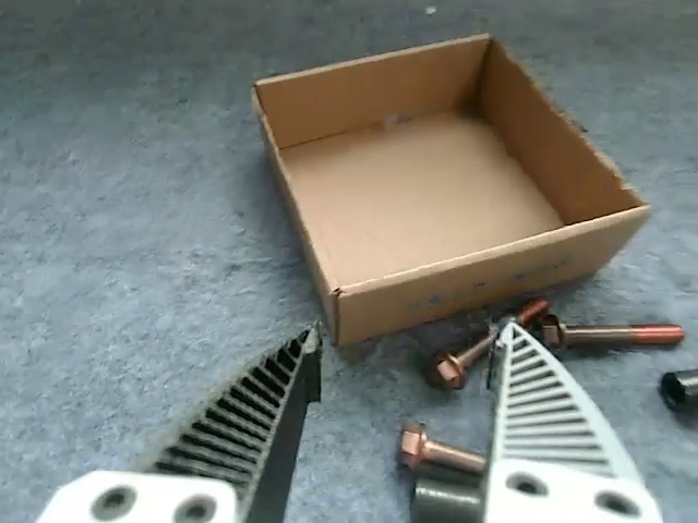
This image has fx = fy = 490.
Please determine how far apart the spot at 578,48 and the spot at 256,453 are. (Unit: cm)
41.0 centimetres
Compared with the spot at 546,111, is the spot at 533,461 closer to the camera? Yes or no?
yes
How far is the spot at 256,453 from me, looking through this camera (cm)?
8.9 centimetres
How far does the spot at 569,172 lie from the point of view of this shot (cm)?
27.5 centimetres
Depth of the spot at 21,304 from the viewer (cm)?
25.8 centimetres
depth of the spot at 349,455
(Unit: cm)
21.4 centimetres
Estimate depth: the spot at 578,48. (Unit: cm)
38.7 centimetres
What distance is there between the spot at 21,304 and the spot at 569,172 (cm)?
30.3 centimetres
